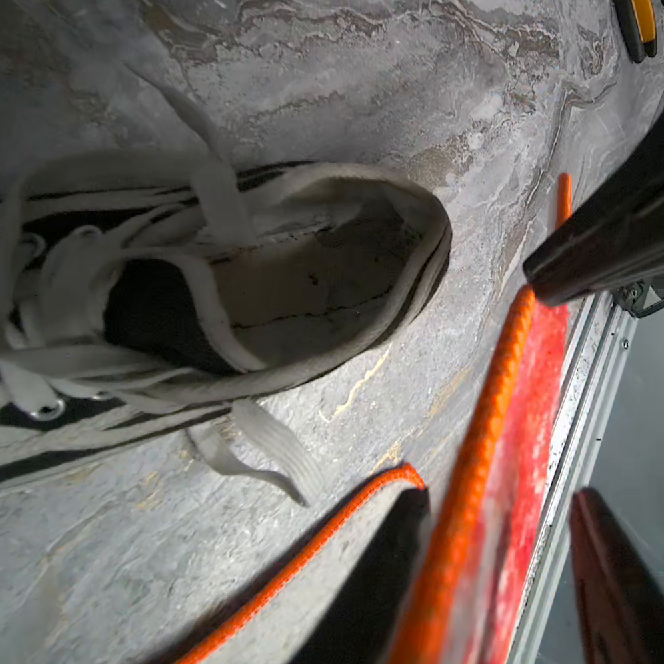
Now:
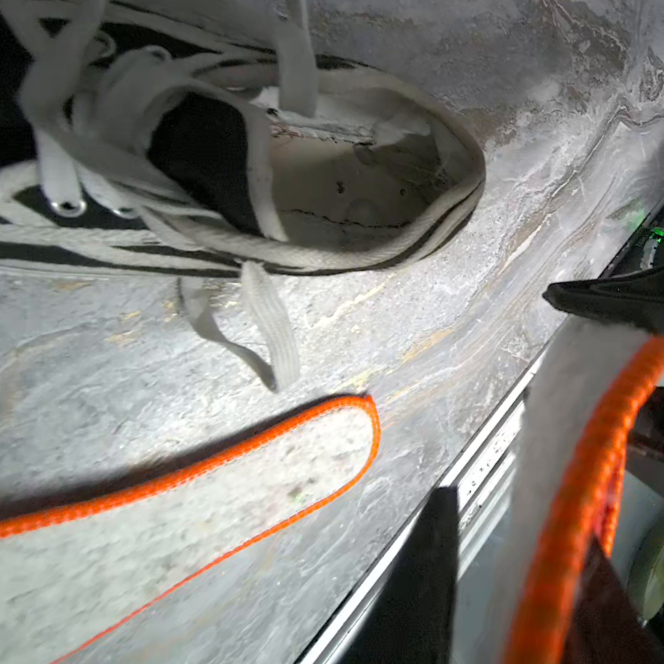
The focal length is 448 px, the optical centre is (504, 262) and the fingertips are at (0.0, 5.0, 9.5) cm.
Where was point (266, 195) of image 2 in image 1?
[227, 336]
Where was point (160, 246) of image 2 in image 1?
[147, 414]
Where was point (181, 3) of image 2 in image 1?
[95, 173]
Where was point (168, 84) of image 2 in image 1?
[102, 262]
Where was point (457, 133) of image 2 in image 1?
[406, 188]
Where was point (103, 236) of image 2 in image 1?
[91, 424]
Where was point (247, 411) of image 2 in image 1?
[291, 525]
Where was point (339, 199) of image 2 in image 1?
[316, 291]
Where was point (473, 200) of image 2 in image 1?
[444, 245]
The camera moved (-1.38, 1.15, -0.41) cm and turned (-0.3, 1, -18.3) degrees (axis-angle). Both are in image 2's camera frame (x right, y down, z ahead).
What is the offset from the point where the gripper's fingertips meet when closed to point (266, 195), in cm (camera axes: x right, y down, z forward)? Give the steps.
Match in image 1: (227, 336)
Lens distortion: small
Without the rotation = (227, 336) rotated by (0.3, -1, 18.3) degrees = (207, 242)
Shift in x = 207 − 266 = -59 px
Pixels from centre = 207 − 504 = -297 px
Depth = (focal length × move right − pixels from centre × move ahead) ÷ shift = (448 × (-1.38) − (-297) × (-0.41)) ÷ (-59) = (-618.24 − 121.77) ÷ (-59) = -740.01 ÷ (-59) = 12.5 cm
Right of the camera ≈ -6.6 cm
Down from the camera ≈ -1.7 cm
Offset = (right, down, depth) − fingertips = (-6.6, -1.7, 12.5) − (0.0, 5.0, 9.5) = (-6.6, -6.7, 3.0) cm
If I closed now, would that point be between the fingertips? no
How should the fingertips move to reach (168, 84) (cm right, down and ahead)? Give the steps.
Match in image 1: (102, 262)
Lens distortion: small
Without the rotation = (102, 262) rotated by (0.3, -1, 18.3) degrees = (109, 130)
Shift in x = 109 − 168 = -59 px
Pixels from centre = 109 − 504 = -395 px
Depth = (focal length × move right − pixels from centre × move ahead) ÷ shift = (448 × (-1.38) − (-395) × (-0.41)) ÷ (-59) = (-618.24 − 161.95) ÷ (-59) = -780.19 ÷ (-59) = 13.2 cm
Right of the camera ≈ -9.9 cm
Down from the camera ≈ -4.9 cm
Offset = (right, down, depth) − fingertips = (-9.9, -4.9, 13.2) − (0.0, 5.0, 9.5) = (-9.9, -9.9, 3.7) cm
If I closed now, would that point be between the fingertips? no
